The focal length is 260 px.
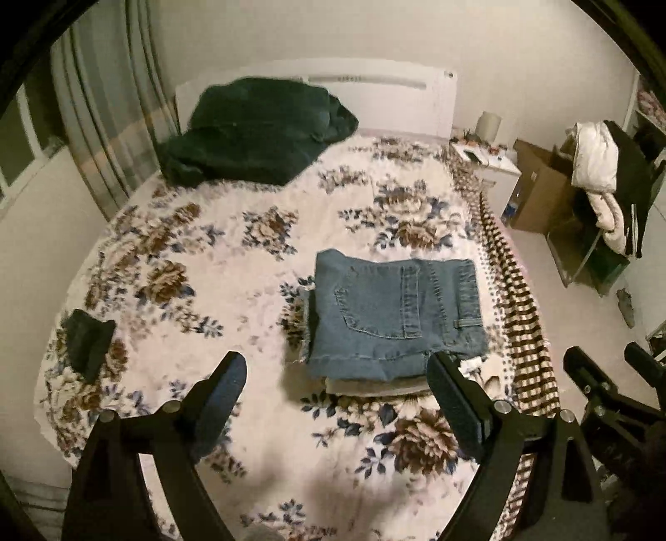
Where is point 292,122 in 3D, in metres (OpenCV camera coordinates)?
(-0.215, -0.853, 1.162)

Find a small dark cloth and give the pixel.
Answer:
(88,341)

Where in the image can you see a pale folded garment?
(375, 385)

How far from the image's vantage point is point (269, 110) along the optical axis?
113.2cm

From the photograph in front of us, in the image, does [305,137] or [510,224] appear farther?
[510,224]

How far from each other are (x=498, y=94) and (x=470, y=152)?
609mm

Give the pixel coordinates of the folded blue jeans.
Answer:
(396, 312)

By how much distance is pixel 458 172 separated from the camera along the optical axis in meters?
1.189

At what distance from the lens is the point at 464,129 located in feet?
5.045

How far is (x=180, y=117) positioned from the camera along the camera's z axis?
4.941ft

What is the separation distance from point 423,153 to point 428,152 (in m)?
0.052

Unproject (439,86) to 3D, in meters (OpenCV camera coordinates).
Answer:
(0.753, -1.369, 1.272)

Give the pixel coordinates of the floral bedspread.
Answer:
[208,250]

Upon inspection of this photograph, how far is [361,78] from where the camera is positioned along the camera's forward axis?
1314mm

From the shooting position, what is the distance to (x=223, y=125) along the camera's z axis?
42.70 inches

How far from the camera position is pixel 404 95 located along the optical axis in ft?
4.483

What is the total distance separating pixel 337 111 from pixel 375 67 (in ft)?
1.504

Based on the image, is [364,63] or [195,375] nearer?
[195,375]

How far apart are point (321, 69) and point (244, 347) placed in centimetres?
177.7

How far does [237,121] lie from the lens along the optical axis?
1101 mm

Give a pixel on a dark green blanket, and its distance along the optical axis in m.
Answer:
(250, 129), 1.104 m
